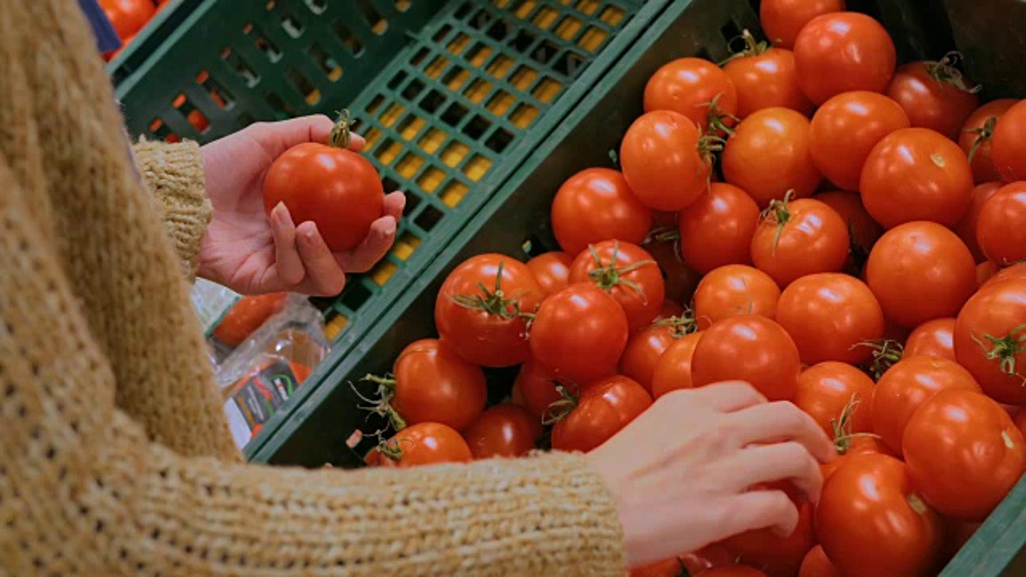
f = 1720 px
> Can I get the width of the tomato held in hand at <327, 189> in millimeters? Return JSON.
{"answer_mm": 74}
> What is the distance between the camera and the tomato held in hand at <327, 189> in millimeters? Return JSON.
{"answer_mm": 1074}
